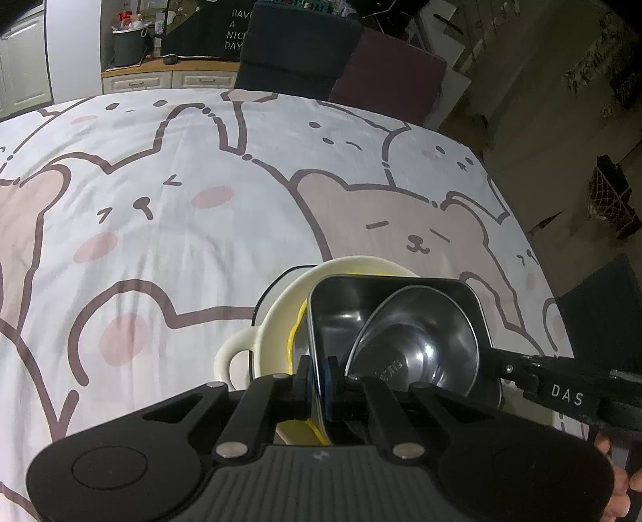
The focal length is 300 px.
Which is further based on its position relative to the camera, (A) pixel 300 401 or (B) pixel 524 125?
(B) pixel 524 125

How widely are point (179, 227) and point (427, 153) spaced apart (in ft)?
1.556

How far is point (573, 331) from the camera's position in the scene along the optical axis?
0.901m

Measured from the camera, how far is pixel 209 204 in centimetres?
30.4

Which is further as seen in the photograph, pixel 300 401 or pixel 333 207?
pixel 333 207

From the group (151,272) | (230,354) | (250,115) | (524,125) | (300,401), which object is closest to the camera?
(300,401)

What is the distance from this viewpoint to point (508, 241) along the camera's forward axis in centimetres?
46.8

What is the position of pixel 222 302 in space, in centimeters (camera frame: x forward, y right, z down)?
(26.0, -8.8, 0.8)

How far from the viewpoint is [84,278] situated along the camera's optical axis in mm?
221

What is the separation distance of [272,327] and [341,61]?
3.641ft

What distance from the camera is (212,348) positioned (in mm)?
240

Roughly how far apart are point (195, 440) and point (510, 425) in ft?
0.269

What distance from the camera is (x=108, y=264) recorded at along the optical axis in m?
0.237

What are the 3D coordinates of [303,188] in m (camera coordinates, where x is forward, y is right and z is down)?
(0.358, -0.020, -0.130)

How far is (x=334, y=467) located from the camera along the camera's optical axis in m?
0.055

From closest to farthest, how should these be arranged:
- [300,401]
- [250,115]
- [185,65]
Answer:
[300,401]
[250,115]
[185,65]

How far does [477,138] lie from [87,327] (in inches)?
123.53

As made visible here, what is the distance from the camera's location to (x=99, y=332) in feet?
0.683

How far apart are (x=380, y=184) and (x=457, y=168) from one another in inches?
9.54

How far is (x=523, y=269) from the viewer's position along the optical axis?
44.4 cm

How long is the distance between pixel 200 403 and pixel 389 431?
5.6cm

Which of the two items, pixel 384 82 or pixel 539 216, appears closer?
pixel 384 82

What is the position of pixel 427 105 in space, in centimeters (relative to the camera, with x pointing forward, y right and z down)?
(183.9, 81.1, -142.2)
